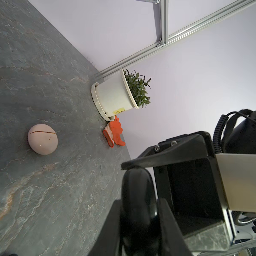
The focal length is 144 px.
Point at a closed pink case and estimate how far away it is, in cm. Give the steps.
Position in the image: (42, 139)
Edges: (40, 124), (45, 154)
Apparent size = √((45 - 40)² + (154 - 124)²) = 30 px
Real size ≈ 4.9 cm
Distance from the camera = focal length · real size / apparent size = 144 · 4.9 / 30 = 23.5 cm
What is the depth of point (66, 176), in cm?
27.8
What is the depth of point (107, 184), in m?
0.418
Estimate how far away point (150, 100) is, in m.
0.826
